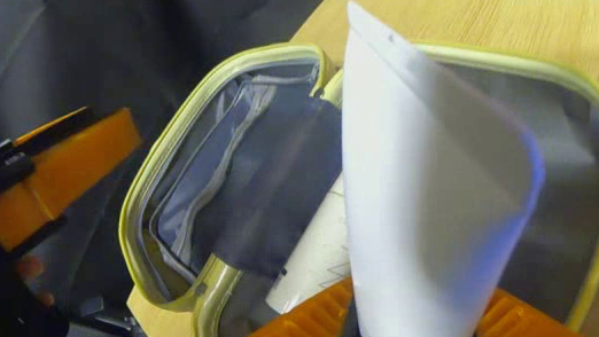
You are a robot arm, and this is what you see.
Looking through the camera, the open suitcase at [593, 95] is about 5.6 in away.
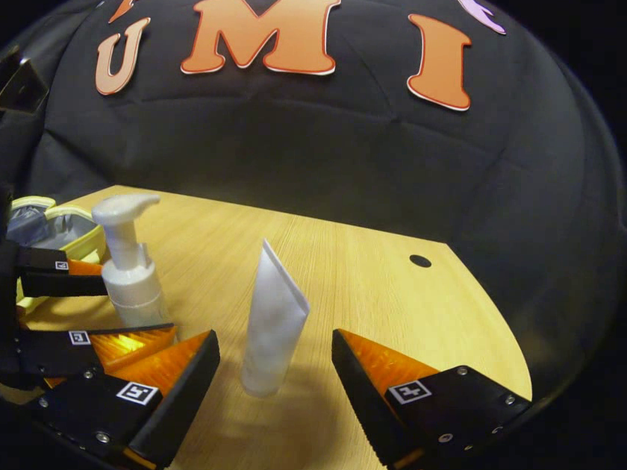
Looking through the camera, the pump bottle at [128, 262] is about 5.3 in away.
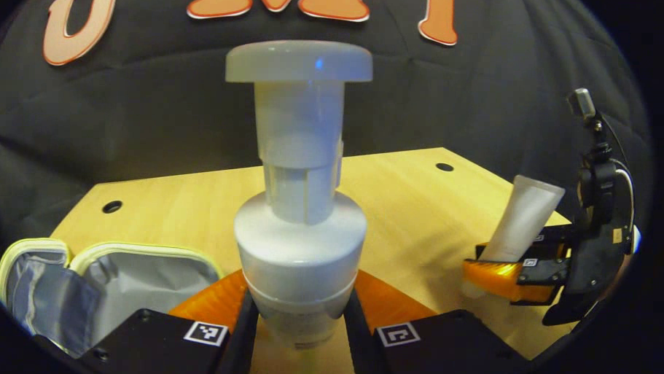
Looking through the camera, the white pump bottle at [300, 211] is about 3.0 in away.
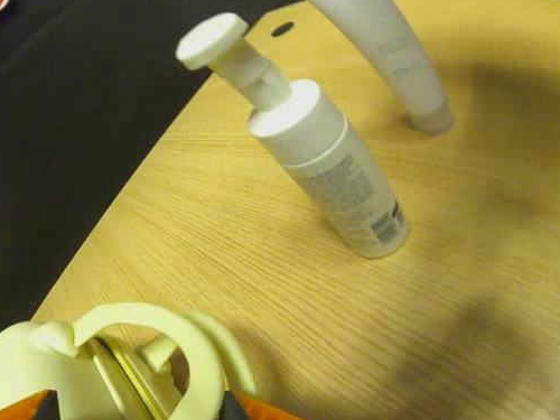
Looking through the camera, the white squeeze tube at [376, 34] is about 9.4 in away.
